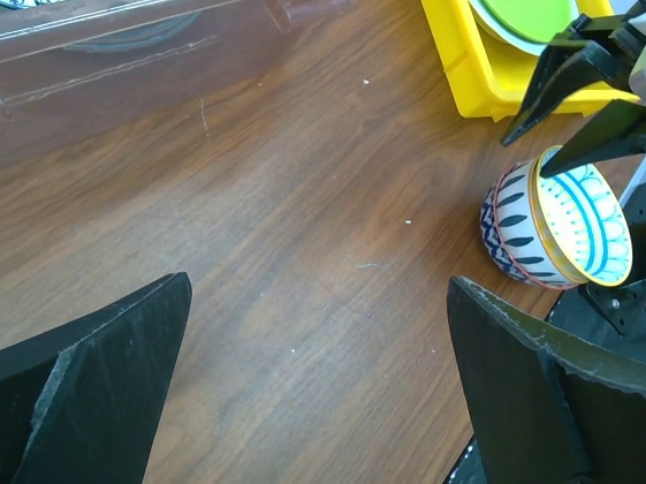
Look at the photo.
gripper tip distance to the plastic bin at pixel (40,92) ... 6.4 in
